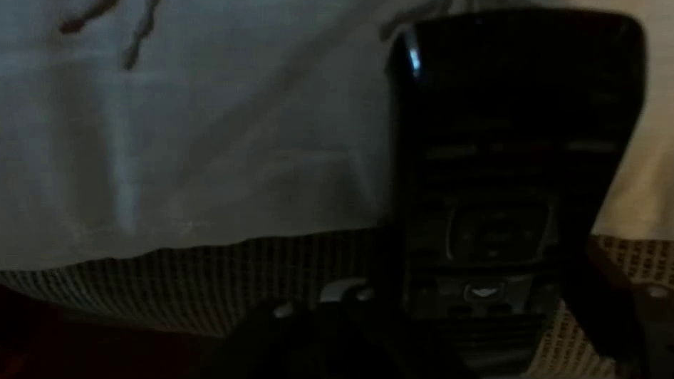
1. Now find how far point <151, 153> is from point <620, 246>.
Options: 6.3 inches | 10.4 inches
6.3 inches
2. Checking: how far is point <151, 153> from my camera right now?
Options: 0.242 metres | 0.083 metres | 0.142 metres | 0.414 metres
0.142 metres
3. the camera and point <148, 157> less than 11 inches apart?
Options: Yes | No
Yes
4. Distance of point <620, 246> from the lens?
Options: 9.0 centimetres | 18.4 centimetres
18.4 centimetres
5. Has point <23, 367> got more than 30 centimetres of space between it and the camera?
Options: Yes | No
Yes
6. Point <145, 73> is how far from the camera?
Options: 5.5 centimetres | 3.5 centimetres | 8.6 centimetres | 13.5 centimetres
13.5 centimetres
